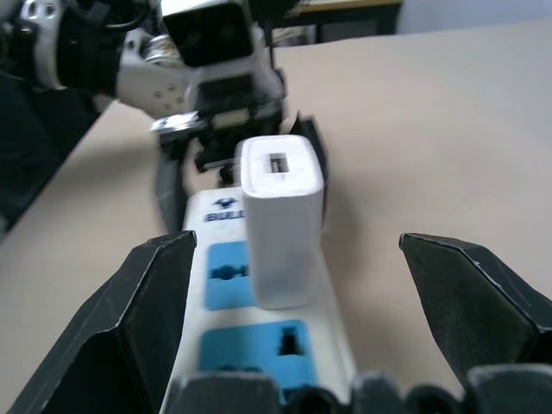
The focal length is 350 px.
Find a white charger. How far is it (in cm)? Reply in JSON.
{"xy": [281, 221], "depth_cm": 9.9}
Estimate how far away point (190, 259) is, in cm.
10.3
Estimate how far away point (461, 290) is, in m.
0.075
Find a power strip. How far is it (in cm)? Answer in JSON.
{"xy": [258, 328], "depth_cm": 11.0}
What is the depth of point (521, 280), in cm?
6.7
